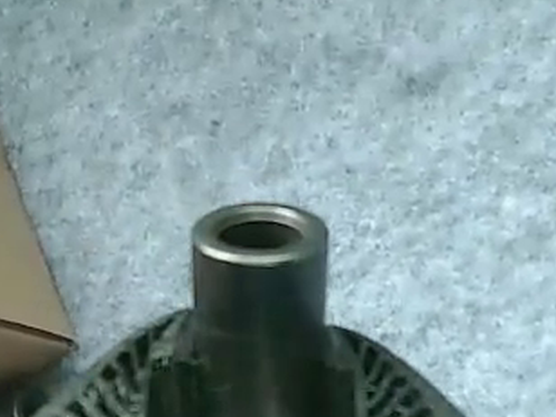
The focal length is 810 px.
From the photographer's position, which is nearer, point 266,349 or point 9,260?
point 266,349

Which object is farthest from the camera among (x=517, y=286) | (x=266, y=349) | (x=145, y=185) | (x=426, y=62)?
(x=145, y=185)

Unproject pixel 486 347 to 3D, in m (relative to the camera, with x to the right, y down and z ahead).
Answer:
(0.045, 0.030, 0.174)

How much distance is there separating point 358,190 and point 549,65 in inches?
2.10

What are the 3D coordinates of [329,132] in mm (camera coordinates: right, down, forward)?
(13, -19, 203)

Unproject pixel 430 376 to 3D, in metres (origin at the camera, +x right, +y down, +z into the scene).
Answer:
(0.033, 0.036, 0.177)

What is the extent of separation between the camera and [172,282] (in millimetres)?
207

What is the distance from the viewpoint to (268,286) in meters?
0.102

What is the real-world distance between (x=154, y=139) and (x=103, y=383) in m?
0.123

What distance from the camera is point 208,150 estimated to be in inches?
8.46

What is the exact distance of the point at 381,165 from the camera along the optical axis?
195 millimetres

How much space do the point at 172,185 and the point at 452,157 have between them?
74 mm

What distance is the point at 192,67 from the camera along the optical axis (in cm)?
22.5

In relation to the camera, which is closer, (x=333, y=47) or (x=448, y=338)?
(x=448, y=338)

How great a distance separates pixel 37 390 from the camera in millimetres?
209

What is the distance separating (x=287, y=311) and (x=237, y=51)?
130mm

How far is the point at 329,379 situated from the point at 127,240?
11.4cm

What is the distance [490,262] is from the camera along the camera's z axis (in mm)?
179

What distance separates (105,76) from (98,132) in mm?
17

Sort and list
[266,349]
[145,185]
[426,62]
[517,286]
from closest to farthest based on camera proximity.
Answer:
[266,349], [517,286], [426,62], [145,185]

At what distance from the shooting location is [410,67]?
0.200m

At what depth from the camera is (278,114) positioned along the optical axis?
0.210 m
